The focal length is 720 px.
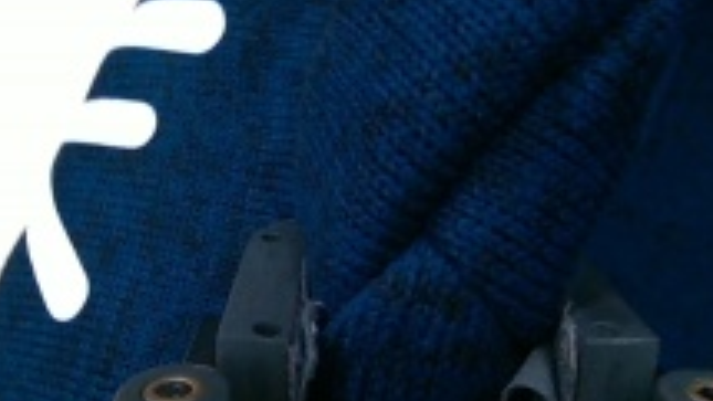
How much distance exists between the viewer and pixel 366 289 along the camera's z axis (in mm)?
82

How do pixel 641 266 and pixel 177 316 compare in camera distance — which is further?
pixel 641 266

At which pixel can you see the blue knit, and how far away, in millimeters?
(422, 326), 79 millimeters

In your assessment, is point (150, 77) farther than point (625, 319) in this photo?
Yes

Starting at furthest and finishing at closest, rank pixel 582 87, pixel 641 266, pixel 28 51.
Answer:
pixel 28 51 > pixel 641 266 > pixel 582 87

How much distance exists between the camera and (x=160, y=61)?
16.4cm

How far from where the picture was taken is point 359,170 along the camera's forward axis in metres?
0.08

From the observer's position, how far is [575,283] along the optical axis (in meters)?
0.09

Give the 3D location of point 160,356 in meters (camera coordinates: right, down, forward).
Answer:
(-0.034, 0.027, 0.124)

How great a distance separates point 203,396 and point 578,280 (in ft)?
0.17

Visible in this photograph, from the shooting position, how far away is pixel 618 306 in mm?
84

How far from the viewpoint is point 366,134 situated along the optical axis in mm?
80

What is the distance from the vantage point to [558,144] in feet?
0.26

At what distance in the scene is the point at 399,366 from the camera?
0.264 feet

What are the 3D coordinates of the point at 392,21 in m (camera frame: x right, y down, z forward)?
(0.004, -0.019, 0.079)

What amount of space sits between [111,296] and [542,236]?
89 millimetres

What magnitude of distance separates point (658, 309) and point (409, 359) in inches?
3.40

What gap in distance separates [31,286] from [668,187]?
0.14m
